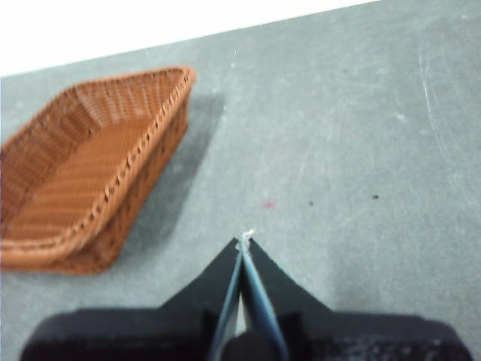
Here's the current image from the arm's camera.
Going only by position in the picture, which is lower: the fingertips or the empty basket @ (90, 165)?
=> the fingertips
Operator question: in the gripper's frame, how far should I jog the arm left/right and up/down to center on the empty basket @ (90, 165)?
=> left: 18.4 centimeters and down: 5.7 centimeters
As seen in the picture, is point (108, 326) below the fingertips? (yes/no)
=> yes
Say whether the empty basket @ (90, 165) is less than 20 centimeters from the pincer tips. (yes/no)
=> no
